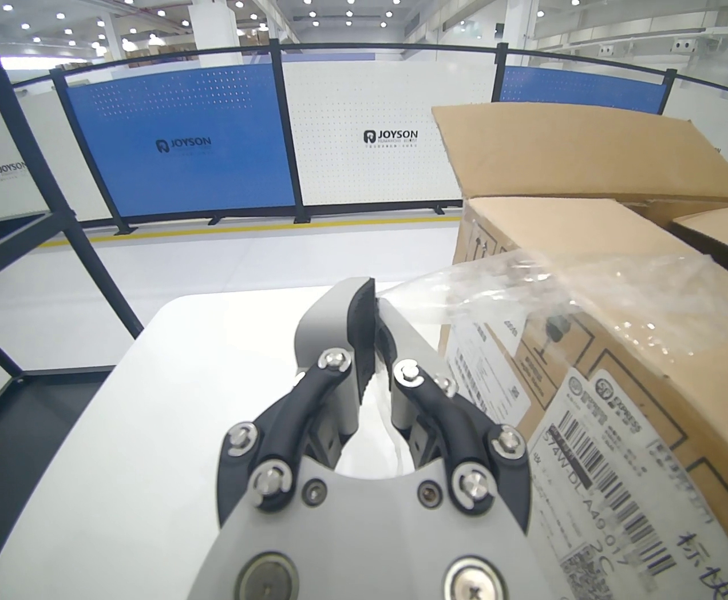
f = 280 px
Input: is the white shipping label at pixel 614,457 closer than 4.4 cm to the camera
Output: No
Input: is the fence panels at pixel 179,147 closer than 100 cm to the camera
Output: No
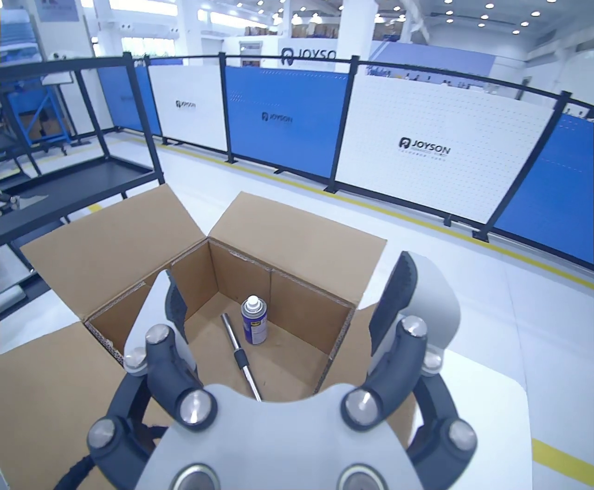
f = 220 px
Input: is the spray can at pixel 254,323 closer than 60 cm to the camera
Output: Yes
Input: is the white worktop at pixel 474,416 closer than 20 cm to the camera
Output: No
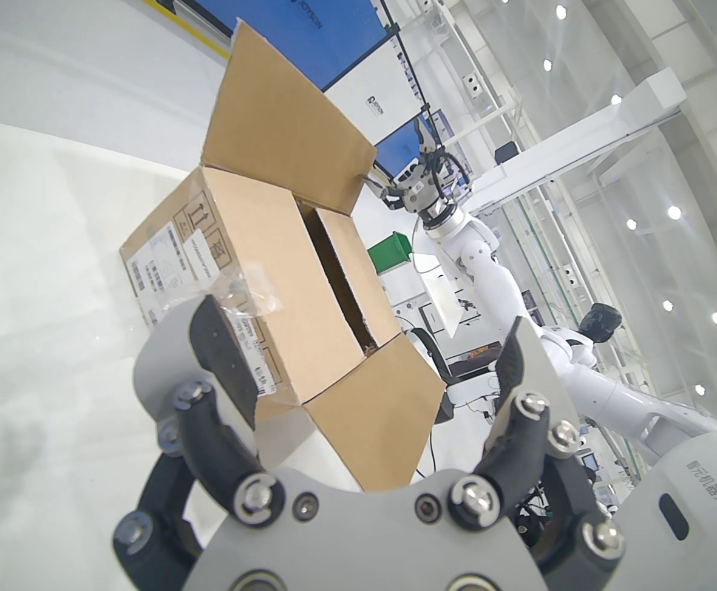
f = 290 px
Input: is the box at pixel 260,268 closer than 42 cm to the camera
Output: Yes
Input: is the point at 666,337 closer than 200 cm to the camera
Output: No
